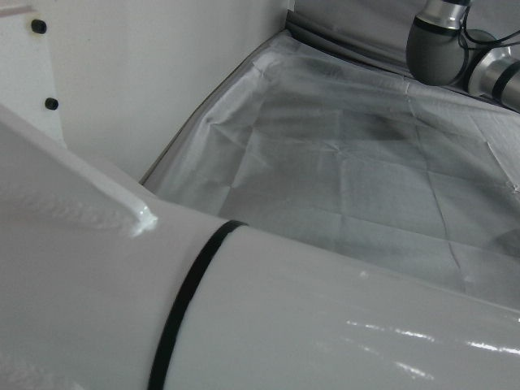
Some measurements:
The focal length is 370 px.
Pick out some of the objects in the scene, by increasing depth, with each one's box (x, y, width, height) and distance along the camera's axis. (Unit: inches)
- black bolt: [31, 20, 16, 14]; 11.2 in
- black bolt: [45, 98, 13, 12]; 12.7 in
- gray fabric sheet: [145, 34, 375, 275]; 30.0 in

